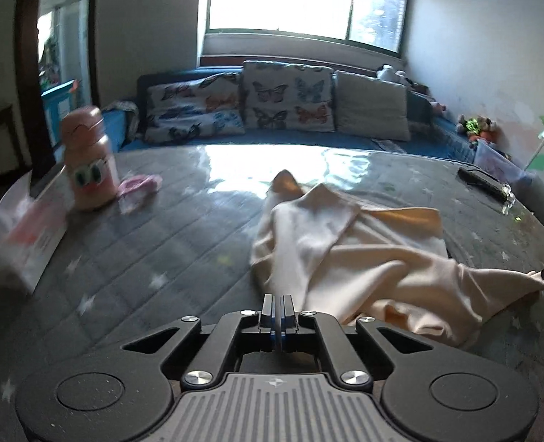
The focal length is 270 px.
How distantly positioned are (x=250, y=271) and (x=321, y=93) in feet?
5.589

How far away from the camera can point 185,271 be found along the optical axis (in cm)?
27.9

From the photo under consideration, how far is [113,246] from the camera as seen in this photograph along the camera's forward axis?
300 mm

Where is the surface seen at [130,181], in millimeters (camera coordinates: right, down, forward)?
(-238, -69, 403)

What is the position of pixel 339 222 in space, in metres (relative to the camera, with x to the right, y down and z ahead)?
(0.092, 0.001, 0.357)

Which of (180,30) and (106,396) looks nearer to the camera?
(106,396)

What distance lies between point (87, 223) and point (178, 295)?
0.675ft

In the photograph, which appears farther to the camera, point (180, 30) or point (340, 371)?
point (180, 30)

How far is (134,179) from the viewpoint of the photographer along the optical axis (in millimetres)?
404

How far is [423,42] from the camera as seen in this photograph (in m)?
1.953

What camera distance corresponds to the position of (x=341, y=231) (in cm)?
34.1

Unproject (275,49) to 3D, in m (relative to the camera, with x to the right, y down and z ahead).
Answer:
(0.023, -1.618, 2.153)

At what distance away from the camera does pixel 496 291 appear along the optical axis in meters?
0.242

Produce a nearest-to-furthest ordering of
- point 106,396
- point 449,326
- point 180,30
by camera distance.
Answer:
point 106,396
point 449,326
point 180,30

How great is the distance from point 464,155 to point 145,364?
2.142 m

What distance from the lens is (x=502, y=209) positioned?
48.2 cm

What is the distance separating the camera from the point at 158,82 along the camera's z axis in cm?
153.6

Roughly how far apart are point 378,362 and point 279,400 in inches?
1.41

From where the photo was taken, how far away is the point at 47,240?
0.261m

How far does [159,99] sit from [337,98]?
120.9 centimetres

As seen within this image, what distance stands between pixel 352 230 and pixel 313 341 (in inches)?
10.90

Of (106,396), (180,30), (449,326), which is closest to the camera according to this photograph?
(106,396)

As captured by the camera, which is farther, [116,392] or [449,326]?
[449,326]
